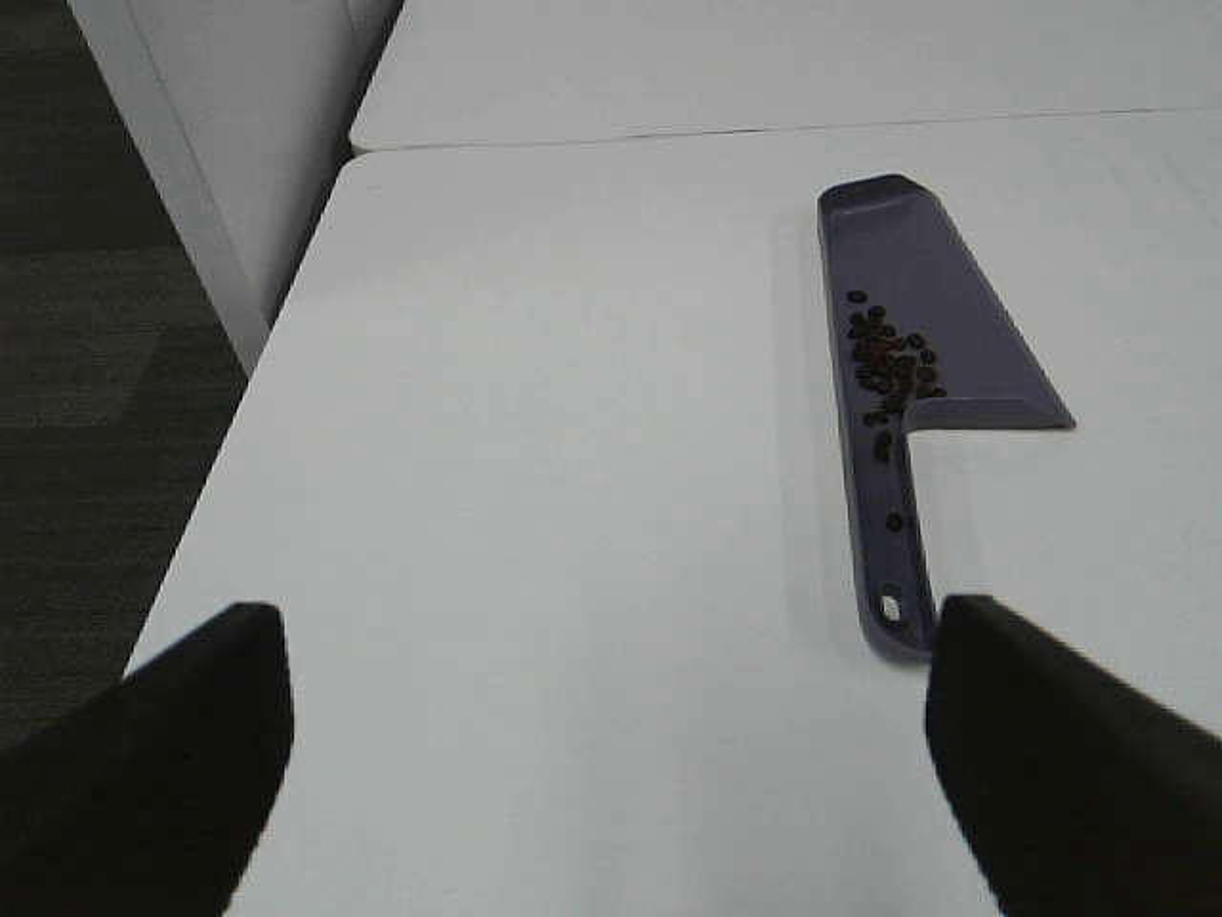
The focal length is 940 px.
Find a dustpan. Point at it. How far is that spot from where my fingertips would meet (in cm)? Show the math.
Where the fingertips would meet: at (607, 664), depth: about 12.1 cm
Dustpan: at (953, 316), depth: about 55.9 cm
Ahead = object depth - fingertip depth = 55.9 - 12.1 = 43.8 cm
Right of the fingertips: about 20.4 cm
Down from the fingertips: about -9.1 cm
Straight-line distance = sqrt(ahead^2 + right^2 + down^2) = sqrt(43.8^2 + 20.4^2 + (-9.1)^2) = 49.2 cm
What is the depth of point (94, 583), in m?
1.336
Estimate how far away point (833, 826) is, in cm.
36.2
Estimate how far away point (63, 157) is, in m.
2.135
